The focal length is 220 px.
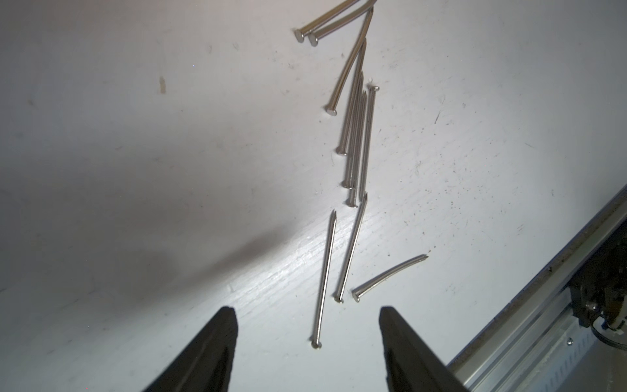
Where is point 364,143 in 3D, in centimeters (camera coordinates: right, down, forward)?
(3.8, -3.2, 15.5)

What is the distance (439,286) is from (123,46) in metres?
0.266

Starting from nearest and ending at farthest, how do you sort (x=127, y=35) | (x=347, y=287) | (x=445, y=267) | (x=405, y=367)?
(x=405, y=367), (x=127, y=35), (x=347, y=287), (x=445, y=267)

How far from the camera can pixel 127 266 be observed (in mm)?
113

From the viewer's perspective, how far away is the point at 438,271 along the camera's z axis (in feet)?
0.635

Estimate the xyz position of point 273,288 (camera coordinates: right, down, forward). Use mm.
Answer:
(-24, 58, 141)

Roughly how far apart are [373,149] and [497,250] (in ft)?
0.584

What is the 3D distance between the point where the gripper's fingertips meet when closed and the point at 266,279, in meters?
0.052

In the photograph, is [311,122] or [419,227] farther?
[419,227]

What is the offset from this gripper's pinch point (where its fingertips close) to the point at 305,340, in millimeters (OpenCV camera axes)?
(-4, 46, 58)

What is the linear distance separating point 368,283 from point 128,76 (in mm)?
187

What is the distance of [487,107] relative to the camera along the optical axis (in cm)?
19.7

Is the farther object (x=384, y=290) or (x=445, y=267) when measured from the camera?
(x=445, y=267)

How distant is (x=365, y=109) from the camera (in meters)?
0.152

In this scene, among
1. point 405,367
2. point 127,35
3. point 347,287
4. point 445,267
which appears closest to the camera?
point 405,367

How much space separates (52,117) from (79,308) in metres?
0.086

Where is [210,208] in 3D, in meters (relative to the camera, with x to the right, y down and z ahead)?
(-0.056, 0.009, 0.124)

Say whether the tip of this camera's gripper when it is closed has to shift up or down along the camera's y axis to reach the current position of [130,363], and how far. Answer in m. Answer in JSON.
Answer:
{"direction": "down", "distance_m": 0.036}

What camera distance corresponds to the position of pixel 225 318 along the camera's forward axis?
0.284 ft

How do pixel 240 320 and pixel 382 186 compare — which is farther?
pixel 382 186

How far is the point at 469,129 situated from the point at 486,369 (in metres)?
0.233

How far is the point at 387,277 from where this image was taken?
0.174 m

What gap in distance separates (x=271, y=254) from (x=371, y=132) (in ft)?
0.342

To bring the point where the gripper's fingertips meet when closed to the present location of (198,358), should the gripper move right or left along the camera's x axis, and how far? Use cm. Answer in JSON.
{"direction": "left", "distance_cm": 3.4}

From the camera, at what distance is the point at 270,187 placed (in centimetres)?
13.5

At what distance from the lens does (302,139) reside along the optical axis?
0.139 meters

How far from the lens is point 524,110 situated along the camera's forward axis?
0.708 feet
